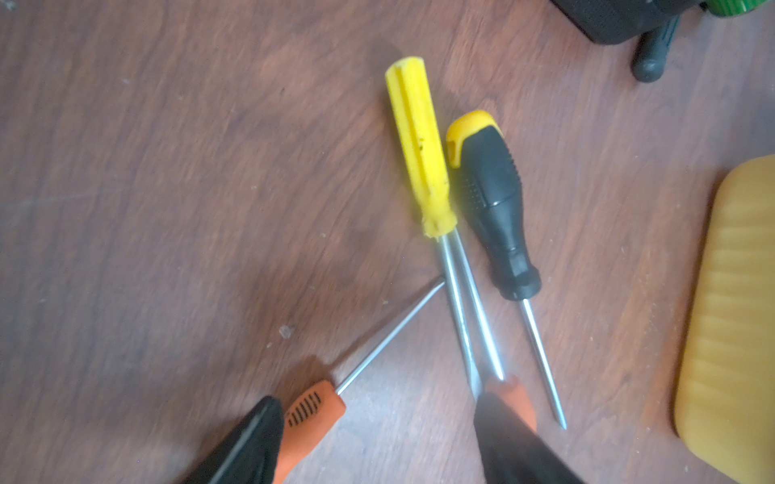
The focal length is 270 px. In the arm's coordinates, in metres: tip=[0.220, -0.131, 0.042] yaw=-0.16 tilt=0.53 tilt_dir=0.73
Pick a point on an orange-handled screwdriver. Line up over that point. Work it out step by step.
Orange-handled screwdriver: at (319, 407)
Spot straight below the gripper: (357, 358)
Error right in the image ≈ -0.020 m
Error up in the image ≈ -0.009 m
Image right, in the arm's axes = (cos(yaw), sin(yaw)) = (cos(-0.16), sin(-0.16)) = (0.987, -0.159)
Image up, in the arm's axes = (-sin(yaw), cos(yaw)) = (0.159, 0.987)
Move = error right · image right + error up · image up = -0.020 · (0.987, -0.159) + (-0.009) · (0.159, 0.987) = (-0.021, -0.006) m
Target = tip + move = (0.220, -0.131) + (-0.021, -0.006) = (0.199, -0.137) m
Distance to move = √((-0.021)² + (-0.006)²) = 0.022 m
Already lined up (within 0.02 m)? 0.022 ≥ 0.02, so no
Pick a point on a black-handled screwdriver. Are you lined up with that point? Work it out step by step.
Black-handled screwdriver: at (482, 174)
Spot straight below the gripper: (357, 358)
Error right in the image ≈ 0.050 m
Error up in the image ≈ 0.078 m
Image right, in the arm's axes = (cos(yaw), sin(yaw)) = (cos(-0.16), sin(-0.16)) = (0.987, -0.159)
Image up, in the arm's axes = (-sin(yaw), cos(yaw)) = (0.159, 0.987)
Move = error right · image right + error up · image up = 0.050 · (0.987, -0.159) + 0.078 · (0.159, 0.987) = (0.062, 0.069) m
Target = tip + move = (0.220, -0.131) + (0.062, 0.069) = (0.282, -0.062) m
Distance to move = √(0.062² + 0.069²) = 0.093 m
Lined up (within 0.02 m)? 0.093 ≥ 0.02, so no
